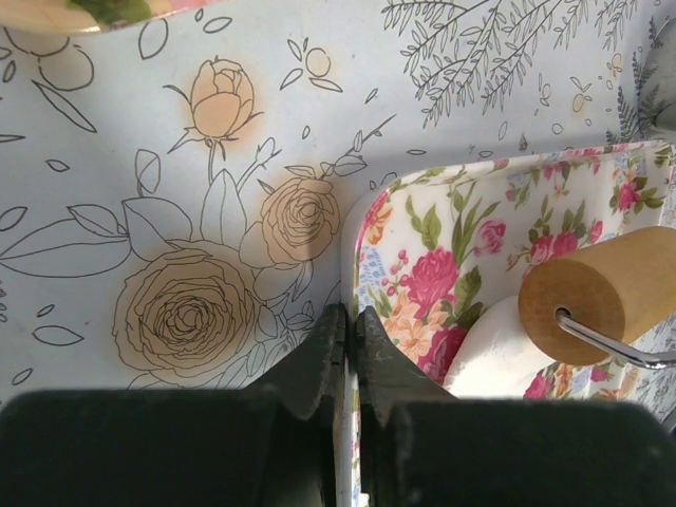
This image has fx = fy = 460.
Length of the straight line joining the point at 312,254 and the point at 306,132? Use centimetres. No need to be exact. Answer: 4 cm.
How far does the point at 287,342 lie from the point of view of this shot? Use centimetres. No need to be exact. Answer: 14 cm.
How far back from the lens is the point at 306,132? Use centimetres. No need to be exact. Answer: 13 cm.
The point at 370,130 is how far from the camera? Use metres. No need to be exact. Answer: 0.14 m.
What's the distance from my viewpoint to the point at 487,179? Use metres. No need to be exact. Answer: 0.17 m.
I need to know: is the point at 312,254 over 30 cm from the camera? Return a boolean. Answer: False
